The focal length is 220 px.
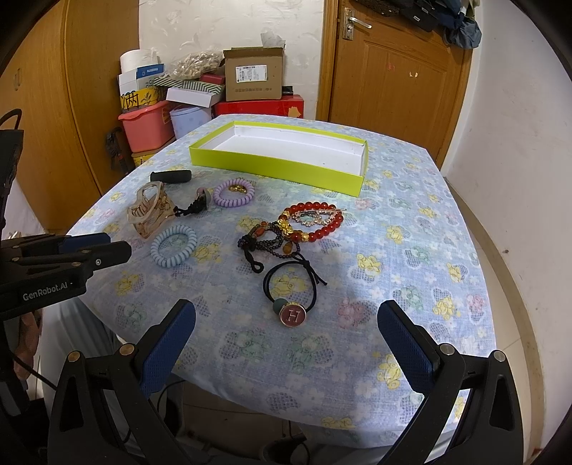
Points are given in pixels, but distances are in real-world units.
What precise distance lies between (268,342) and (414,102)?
1324 millimetres

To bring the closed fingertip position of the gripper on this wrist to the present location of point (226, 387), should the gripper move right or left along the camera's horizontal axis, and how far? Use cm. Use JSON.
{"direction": "left", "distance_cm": 4.2}

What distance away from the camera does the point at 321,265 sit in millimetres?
205

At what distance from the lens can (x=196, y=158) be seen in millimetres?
325

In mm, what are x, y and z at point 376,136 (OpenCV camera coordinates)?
(231, -262, 478)

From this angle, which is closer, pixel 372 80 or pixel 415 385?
pixel 415 385

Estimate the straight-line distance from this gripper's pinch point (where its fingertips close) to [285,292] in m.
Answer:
0.056

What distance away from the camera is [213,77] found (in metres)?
0.686

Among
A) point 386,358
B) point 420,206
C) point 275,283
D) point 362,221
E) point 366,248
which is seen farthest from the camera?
point 420,206

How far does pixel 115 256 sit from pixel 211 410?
0.591 m

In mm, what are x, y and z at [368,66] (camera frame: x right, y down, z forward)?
(407, -844, 764)

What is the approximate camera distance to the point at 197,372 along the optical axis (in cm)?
13.0

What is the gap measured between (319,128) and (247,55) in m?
0.569

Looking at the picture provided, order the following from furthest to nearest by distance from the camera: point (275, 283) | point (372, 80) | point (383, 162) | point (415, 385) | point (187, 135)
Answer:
point (372, 80)
point (187, 135)
point (383, 162)
point (275, 283)
point (415, 385)

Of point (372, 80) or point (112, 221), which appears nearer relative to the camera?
point (112, 221)

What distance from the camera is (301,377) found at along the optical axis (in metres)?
0.134

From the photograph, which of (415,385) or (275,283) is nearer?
(415,385)

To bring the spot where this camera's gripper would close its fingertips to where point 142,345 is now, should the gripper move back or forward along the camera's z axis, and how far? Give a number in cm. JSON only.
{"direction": "back", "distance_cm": 6.6}

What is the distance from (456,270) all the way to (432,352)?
0.205 meters

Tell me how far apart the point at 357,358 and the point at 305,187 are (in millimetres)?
220

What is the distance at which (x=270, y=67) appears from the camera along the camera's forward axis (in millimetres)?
710

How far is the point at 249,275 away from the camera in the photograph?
0.195m

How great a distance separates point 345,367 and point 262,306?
8.2 centimetres

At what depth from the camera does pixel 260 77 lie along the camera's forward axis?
0.742 meters

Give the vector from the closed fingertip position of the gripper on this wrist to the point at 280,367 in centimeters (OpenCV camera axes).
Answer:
(-0.4, 5.5, 1.0)

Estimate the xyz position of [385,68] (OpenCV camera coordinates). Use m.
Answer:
(0.501, -0.853, 0.762)

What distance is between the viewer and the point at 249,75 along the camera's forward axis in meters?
0.727
